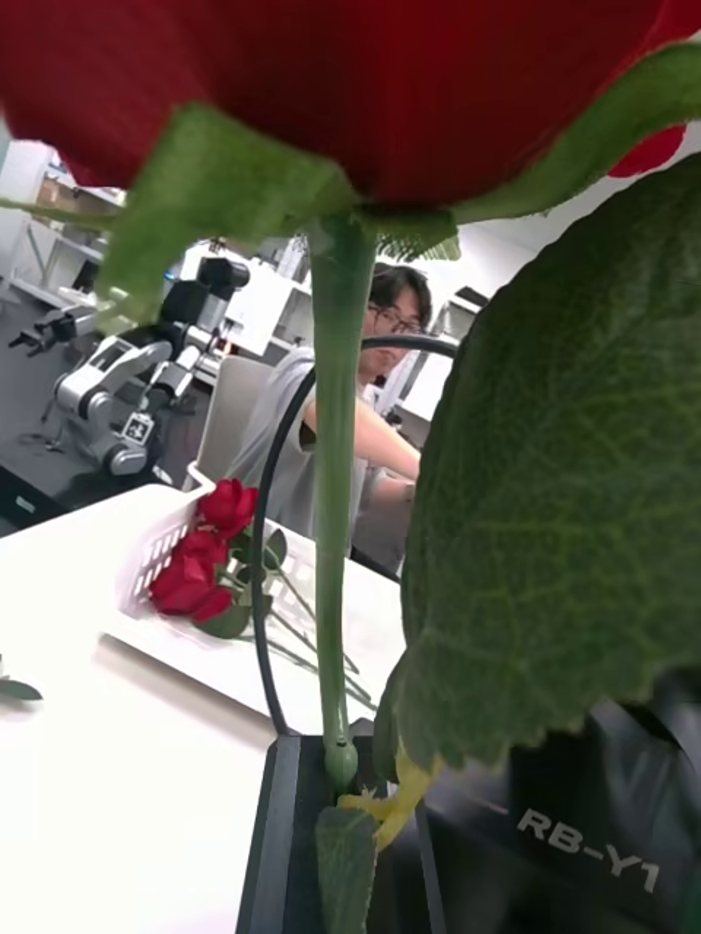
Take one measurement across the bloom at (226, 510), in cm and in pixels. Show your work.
True size: about 7.0 cm
Endpoints: (212, 525), (249, 487)
Size in the image = sqrt((249 - 212)^2 + (525 - 487)^2) = 53 px
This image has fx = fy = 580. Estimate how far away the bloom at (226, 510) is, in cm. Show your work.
Depth = focal length * true size / size in the image = 580 * 7.0 / 53 = 76.6 cm
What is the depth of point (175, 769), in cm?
48.4
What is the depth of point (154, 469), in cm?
262.6
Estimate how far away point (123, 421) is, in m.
2.256
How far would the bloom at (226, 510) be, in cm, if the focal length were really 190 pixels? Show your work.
Depth = focal length * true size / size in the image = 190 * 7.0 / 53 = 25.1 cm
